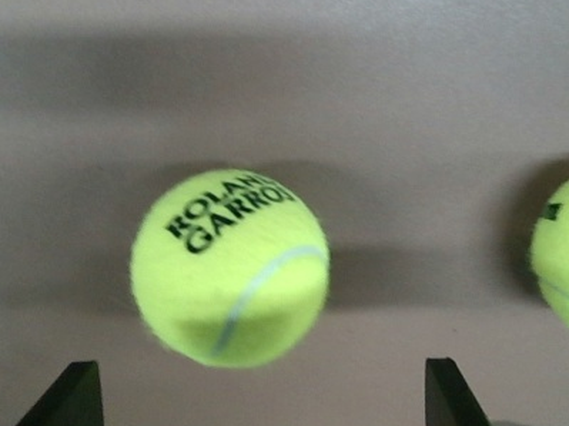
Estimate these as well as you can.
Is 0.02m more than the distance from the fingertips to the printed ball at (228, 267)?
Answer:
No
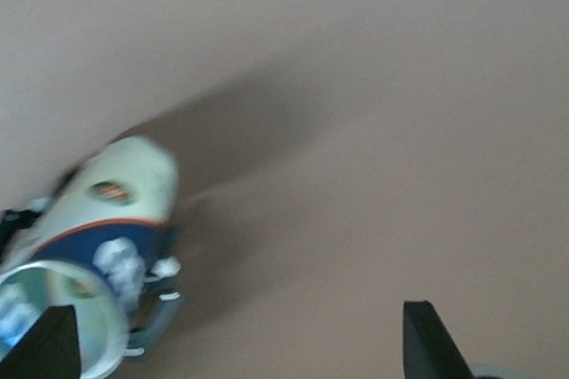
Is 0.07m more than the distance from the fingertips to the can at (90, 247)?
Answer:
No
